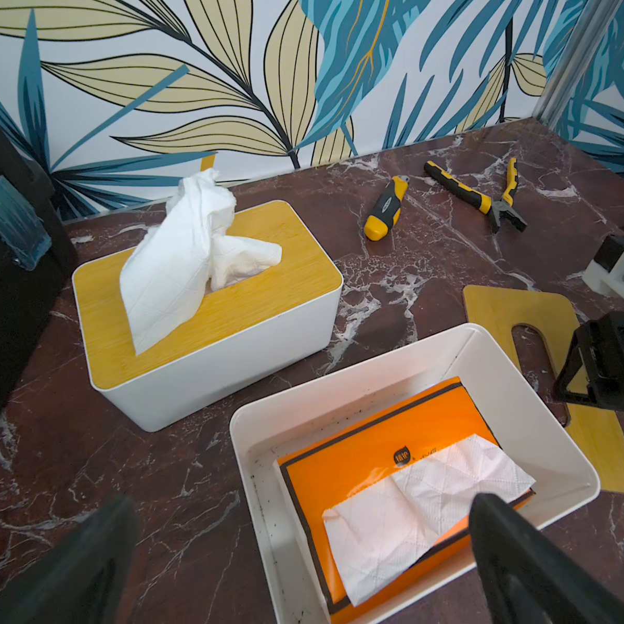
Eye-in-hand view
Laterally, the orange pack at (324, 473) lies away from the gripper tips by 16 mm right.
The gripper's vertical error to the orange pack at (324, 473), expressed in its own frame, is 107 mm down.
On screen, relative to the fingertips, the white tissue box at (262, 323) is higher.
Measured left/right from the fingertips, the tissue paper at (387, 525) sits 53 mm right.
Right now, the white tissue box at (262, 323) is 194 mm from the gripper tips.
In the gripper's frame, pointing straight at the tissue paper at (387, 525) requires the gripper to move down.
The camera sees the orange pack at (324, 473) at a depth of 232 mm.
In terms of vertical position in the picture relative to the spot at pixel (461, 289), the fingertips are further down.
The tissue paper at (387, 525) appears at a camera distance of 214 mm.
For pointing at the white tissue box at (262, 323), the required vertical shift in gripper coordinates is down.
